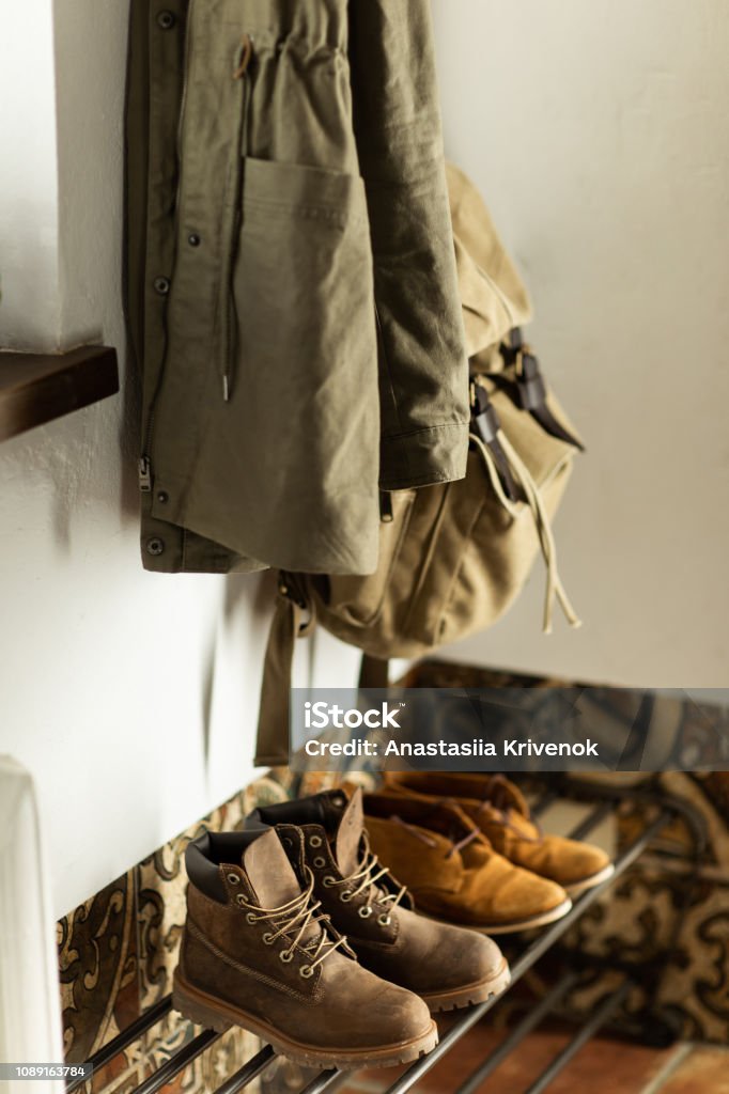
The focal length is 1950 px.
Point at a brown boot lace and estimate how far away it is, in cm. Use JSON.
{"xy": [300, 924], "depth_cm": 179.9}
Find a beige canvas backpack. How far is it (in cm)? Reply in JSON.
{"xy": [449, 521], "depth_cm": 200.5}
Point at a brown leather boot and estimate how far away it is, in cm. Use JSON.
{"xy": [284, 963], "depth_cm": 178.0}
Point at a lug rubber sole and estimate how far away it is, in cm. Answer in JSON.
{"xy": [288, 1045], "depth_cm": 178.3}
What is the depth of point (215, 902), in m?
1.796
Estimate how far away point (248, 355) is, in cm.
163.3
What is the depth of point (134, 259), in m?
1.735
